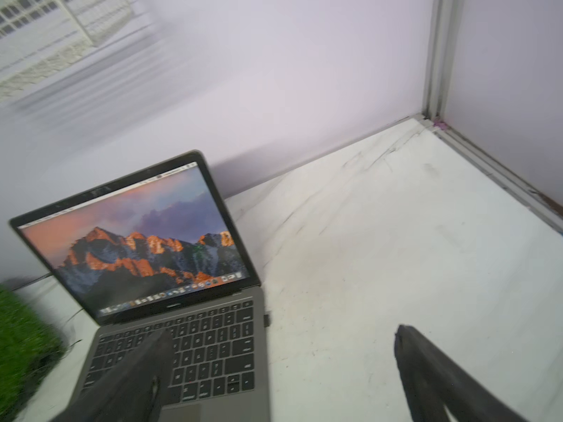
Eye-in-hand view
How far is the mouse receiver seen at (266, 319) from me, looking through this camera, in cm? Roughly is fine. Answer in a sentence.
Along the camera's viewing axis, the mouse receiver seen at (266, 319) is 33 centimeters out.
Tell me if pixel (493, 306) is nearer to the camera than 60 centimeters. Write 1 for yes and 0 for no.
1
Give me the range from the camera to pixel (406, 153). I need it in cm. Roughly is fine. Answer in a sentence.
Pixel (406, 153) has a depth from the camera of 44 centimeters.
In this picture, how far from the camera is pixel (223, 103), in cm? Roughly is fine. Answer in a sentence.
From the viewpoint of this photo, pixel (223, 103) is 42 centimeters away.
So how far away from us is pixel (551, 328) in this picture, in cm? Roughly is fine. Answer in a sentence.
Relative to the camera, pixel (551, 328) sits at a depth of 24 centimeters.
